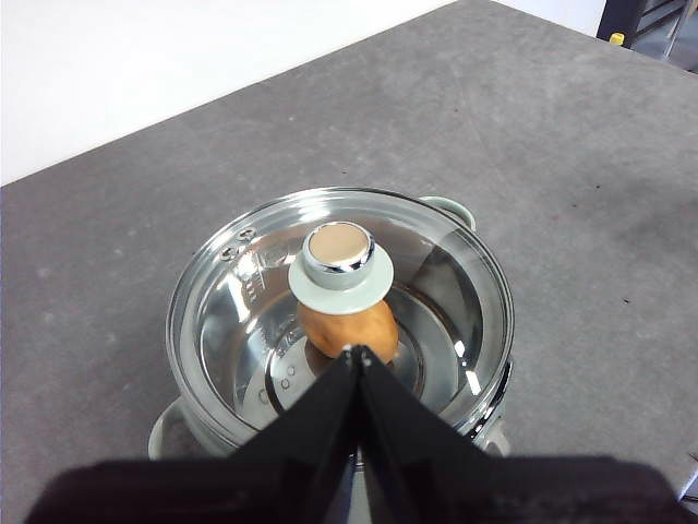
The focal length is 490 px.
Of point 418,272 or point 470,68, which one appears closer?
point 418,272

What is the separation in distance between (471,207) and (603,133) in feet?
0.831

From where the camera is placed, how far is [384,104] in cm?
77.5

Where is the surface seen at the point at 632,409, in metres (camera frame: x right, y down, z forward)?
(0.240, 0.129, 0.435)

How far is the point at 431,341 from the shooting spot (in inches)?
17.26

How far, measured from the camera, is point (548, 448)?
0.416 meters

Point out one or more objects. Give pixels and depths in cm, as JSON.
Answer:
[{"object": "orange-brown potato", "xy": [347, 328], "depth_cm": 35.8}]

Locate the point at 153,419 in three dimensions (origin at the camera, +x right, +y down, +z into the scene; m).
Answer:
(-0.183, 0.141, 0.447)

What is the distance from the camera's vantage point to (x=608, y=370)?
1.511 feet

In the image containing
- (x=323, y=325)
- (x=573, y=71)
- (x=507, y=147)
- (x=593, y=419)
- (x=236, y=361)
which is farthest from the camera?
(x=573, y=71)

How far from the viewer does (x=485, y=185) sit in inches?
25.21

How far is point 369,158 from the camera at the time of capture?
0.685 meters

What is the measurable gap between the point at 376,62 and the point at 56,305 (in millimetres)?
626

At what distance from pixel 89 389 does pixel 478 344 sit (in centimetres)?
36.4

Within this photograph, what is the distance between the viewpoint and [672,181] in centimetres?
63.1

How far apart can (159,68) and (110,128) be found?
11.3 cm

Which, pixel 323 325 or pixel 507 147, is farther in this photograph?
pixel 507 147

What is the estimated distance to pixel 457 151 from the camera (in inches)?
27.13
